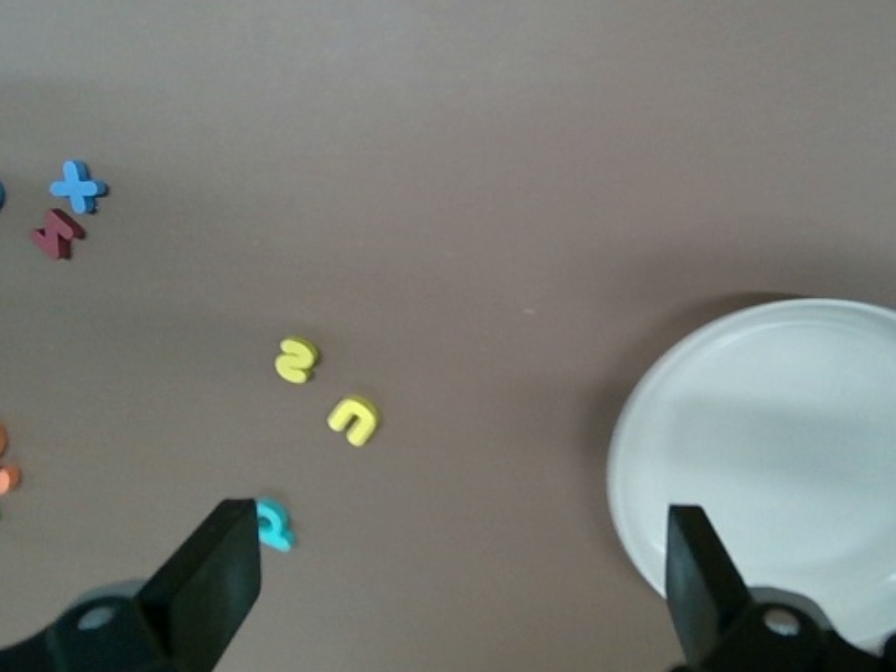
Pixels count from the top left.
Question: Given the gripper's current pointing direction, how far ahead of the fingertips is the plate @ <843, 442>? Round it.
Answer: Roughly 19 cm

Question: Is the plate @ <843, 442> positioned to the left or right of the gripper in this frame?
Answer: Right

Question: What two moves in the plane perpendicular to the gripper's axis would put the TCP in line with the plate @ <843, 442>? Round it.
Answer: Right: 19 cm, then down: 6 cm

